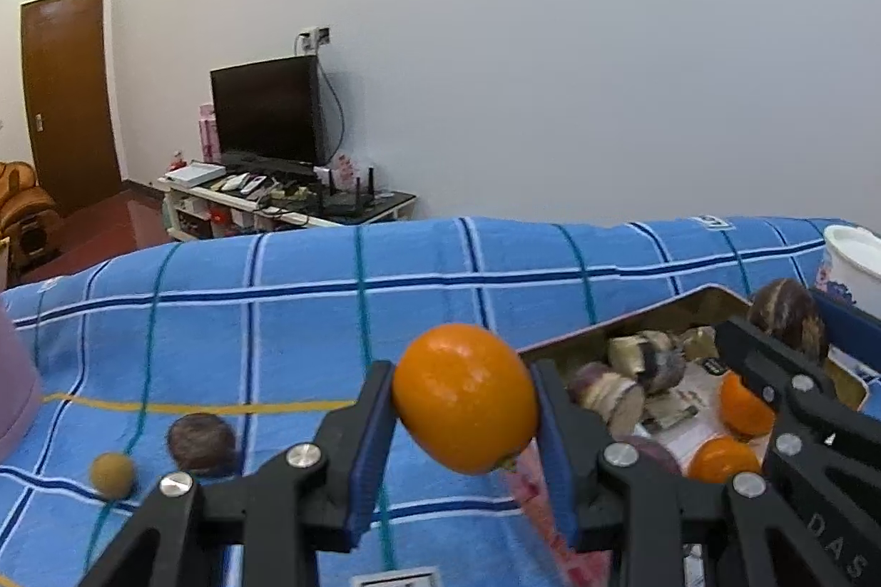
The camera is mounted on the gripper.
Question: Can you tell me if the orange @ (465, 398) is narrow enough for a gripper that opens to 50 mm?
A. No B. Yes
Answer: B

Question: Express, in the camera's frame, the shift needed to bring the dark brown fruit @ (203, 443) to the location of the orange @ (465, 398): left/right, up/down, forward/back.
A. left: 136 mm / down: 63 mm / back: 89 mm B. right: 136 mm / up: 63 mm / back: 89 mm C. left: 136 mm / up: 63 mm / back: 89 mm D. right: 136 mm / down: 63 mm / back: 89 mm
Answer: B

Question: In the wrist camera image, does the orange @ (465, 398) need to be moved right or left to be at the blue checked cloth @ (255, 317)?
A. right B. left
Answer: B

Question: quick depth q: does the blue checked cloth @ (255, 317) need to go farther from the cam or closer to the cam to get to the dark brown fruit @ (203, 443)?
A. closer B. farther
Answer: A

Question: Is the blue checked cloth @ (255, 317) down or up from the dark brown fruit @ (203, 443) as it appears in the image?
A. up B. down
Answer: A

